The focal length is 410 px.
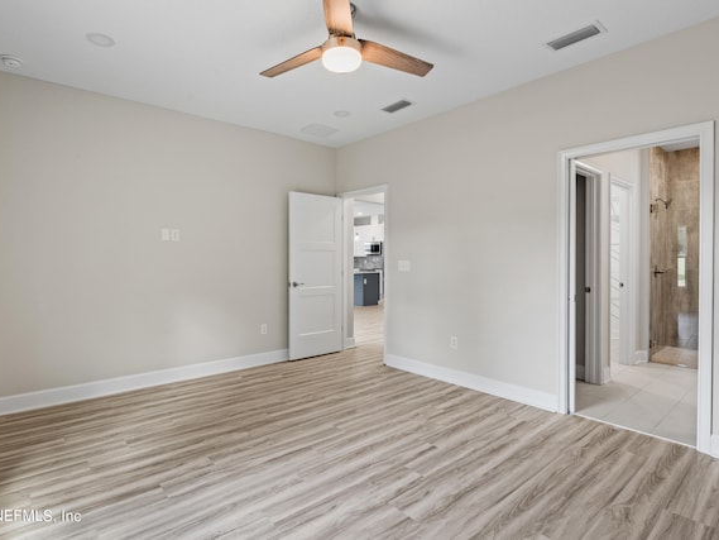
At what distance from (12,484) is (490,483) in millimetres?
2776

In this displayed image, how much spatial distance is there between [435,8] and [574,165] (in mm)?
1800

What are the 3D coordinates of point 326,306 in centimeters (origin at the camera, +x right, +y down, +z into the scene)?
(-45, 50, 562)

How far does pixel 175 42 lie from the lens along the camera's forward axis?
2.95 m

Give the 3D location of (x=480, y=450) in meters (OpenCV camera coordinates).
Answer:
(0.82, 1.23, 2.85)

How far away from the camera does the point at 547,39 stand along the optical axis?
3.02 meters

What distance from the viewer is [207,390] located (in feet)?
13.4

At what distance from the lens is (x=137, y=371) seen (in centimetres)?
410

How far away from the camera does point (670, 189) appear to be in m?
6.08

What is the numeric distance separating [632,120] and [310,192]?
3.64 m

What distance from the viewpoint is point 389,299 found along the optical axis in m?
5.06

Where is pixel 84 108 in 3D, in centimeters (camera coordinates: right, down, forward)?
(-256, -150, 375)

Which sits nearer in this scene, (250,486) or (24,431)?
(250,486)

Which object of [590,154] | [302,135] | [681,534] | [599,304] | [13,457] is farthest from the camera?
[302,135]

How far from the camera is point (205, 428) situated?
10.4 feet

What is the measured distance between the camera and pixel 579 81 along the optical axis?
11.2ft

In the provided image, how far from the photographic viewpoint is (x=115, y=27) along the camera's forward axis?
2.75m

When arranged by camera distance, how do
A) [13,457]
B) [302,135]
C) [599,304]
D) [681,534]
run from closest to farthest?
[681,534] → [13,457] → [599,304] → [302,135]

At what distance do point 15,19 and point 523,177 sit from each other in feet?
13.2

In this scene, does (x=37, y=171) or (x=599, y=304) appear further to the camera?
(x=599, y=304)

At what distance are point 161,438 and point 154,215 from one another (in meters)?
2.28

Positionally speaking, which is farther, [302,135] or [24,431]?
[302,135]

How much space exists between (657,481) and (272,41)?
3800mm
